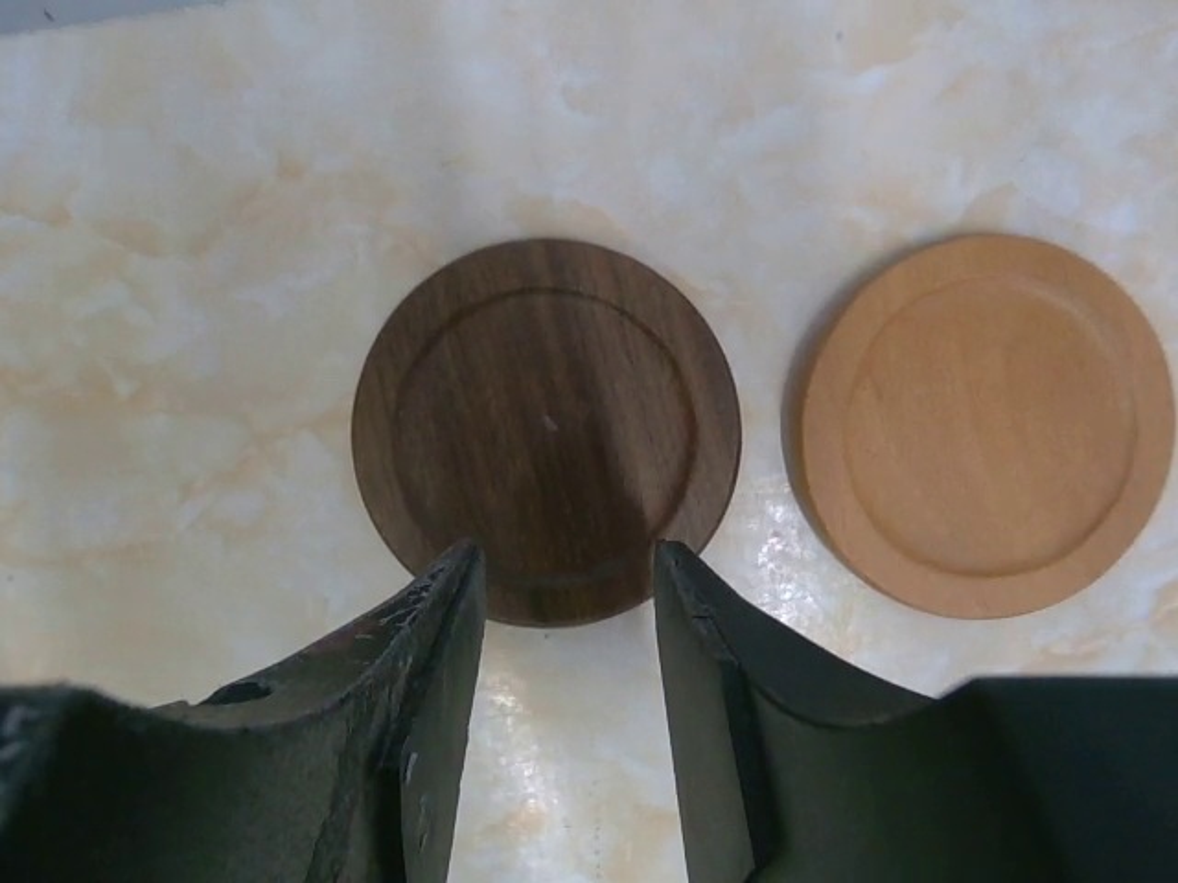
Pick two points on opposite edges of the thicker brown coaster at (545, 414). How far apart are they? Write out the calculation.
Physical size ≈ 8.9 cm
Edge pixels: (380, 336), (716, 523)
Size in the image = √((716 - 380)² + (523 - 336)²) = 385 px
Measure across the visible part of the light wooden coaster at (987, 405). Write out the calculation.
Physical size ≈ 8.9 cm
Edge pixels: (987, 236), (987, 617)
Size in the image = 617 - 236 = 381 px
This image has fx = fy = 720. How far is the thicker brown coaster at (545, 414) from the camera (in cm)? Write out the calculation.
Distance from the camera = focal length × physical size / size in the image = 720 × 8.9 / 385 = 16.6 cm
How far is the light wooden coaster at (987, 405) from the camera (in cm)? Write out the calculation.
Distance from the camera = focal length × physical size / size in the image = 720 × 8.9 / 381 = 16.8 cm
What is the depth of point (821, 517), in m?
0.17
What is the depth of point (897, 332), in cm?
16.5
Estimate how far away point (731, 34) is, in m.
0.17
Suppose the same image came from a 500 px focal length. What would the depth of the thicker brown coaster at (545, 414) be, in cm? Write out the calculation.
Distance from the camera = focal length × physical size / size in the image = 500 × 8.9 / 385 = 11.6 cm
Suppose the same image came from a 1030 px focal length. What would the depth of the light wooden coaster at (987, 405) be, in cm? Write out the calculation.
Distance from the camera = focal length × physical size / size in the image = 1030 × 8.9 / 381 = 24.1 cm
